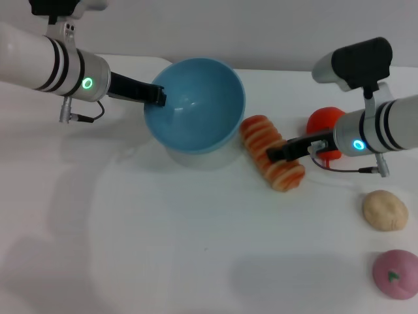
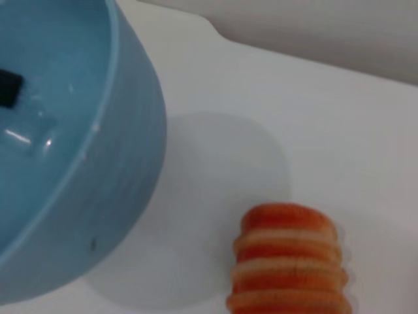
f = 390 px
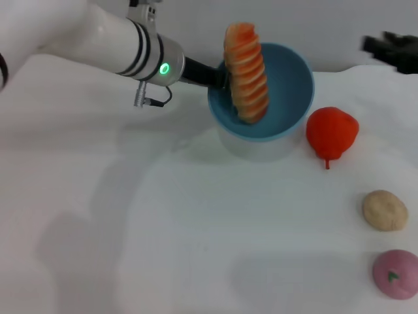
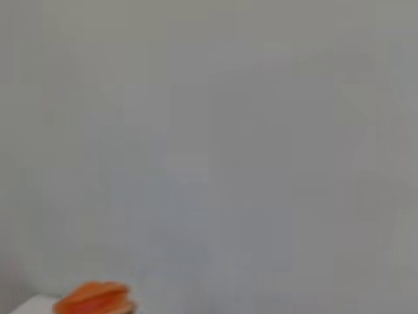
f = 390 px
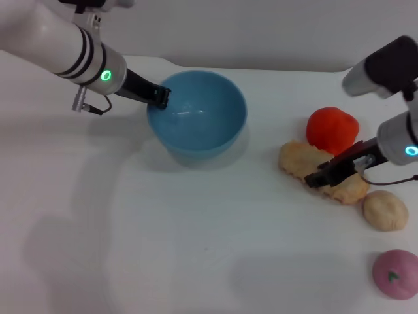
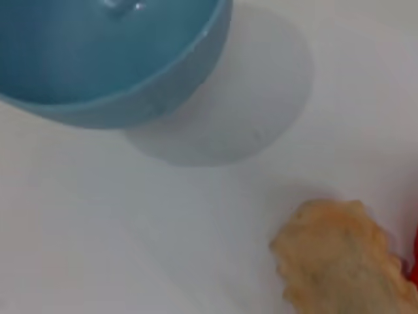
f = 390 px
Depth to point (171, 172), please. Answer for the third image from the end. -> Roughly 47.7 centimeters from the viewpoint.
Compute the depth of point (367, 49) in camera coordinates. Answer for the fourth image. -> 30.1 centimeters from the camera.
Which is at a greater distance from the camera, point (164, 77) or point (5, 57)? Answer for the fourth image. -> Looks like point (5, 57).
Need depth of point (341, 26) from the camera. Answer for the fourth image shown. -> Roughly 30.3 centimeters from the viewpoint.
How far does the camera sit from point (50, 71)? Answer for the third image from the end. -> Somewhere near 49.8 centimeters.
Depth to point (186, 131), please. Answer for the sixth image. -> Roughly 31.8 centimeters.
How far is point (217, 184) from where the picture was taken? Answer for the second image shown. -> Its depth is about 30.2 centimeters.
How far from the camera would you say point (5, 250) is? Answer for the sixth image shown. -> Around 31.6 centimeters.
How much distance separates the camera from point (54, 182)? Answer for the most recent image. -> 33.1 centimeters from the camera.
